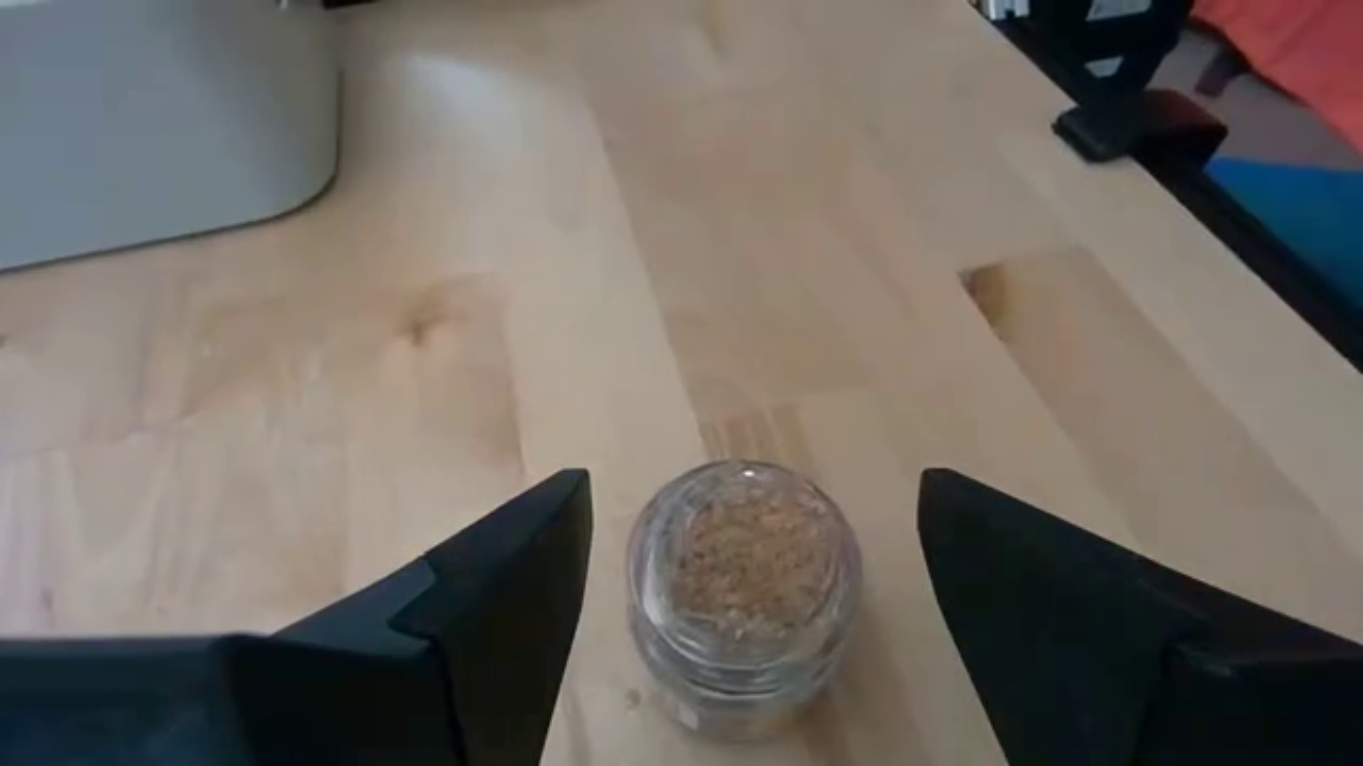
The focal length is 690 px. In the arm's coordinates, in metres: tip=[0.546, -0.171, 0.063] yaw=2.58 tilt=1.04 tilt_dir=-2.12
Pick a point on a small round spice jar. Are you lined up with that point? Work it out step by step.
Small round spice jar: at (746, 556)
Going straight down, the gripper lands at: (750, 515)
Gap right in the picture ≈ -0.002 m
Gap up in the picture ≈ -0.007 m
Picture right, in the arm's axes = (cos(yaw), sin(yaw)) = (cos(2.58), sin(2.58)) = (-0.846, 0.533)
Picture up, in the arm's axes = (-sin(yaw), cos(yaw)) = (-0.533, -0.846)
Move = gap right × picture right + gap up × picture up = -0.002 × (-0.846, 0.533) + (-0.007) × (-0.533, -0.846) = (0.005, 0.005) m
New position = tip + move = (0.546, -0.171) + (0.005, 0.005) = (0.551, -0.166) m
Length of the move = √(0.005² + 0.005²) = 0.007 m
Lined up (within 0.02 m)? 0.007 < 0.02, so yes
